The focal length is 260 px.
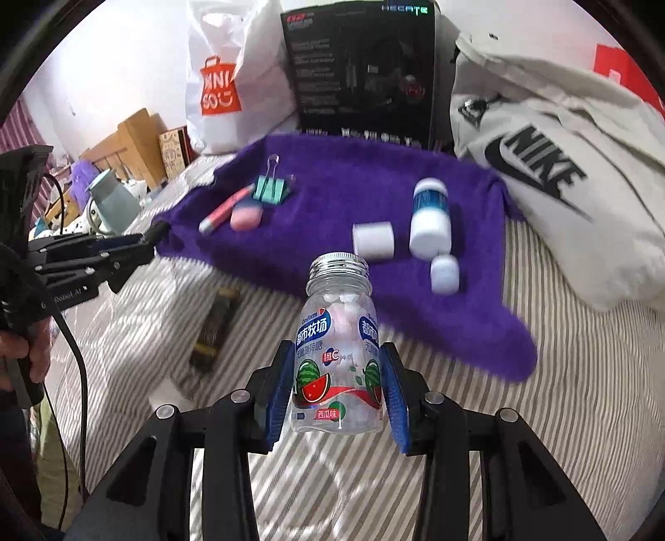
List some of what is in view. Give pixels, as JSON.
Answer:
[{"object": "wooden headboard", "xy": [133, 137]}, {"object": "clear candy bottle", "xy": [339, 353]}]

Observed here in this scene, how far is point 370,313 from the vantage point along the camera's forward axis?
0.11 meters

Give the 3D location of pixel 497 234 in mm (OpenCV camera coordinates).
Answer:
(137, -42, 185)

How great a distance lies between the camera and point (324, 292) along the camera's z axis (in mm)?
110

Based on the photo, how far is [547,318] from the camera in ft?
0.56

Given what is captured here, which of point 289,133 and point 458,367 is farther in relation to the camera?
point 289,133

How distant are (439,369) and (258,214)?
0.23 m

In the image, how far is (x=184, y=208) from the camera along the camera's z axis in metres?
0.25

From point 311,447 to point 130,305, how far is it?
261 mm

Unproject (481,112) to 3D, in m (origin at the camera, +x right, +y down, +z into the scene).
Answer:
(0.169, -0.200, 0.214)

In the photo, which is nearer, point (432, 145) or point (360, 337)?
point (360, 337)

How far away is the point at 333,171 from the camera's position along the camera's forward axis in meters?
0.30

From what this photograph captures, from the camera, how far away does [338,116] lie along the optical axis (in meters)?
0.33

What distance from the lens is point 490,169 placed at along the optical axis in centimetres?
22.8

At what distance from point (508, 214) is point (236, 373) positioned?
12.58 inches

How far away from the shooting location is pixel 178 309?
0.22 metres

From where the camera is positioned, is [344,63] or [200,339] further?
[344,63]

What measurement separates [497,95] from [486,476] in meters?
0.34
